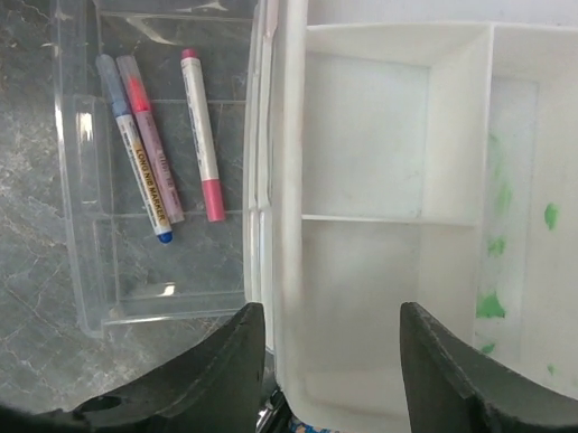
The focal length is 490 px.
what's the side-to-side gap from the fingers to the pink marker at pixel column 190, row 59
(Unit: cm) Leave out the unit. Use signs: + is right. -10.4
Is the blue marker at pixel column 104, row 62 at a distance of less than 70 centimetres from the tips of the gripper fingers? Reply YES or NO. YES.
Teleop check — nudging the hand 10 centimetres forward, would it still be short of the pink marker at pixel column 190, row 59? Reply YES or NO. YES.
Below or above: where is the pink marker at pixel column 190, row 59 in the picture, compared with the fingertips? Above.
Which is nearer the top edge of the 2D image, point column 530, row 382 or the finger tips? The finger tips.
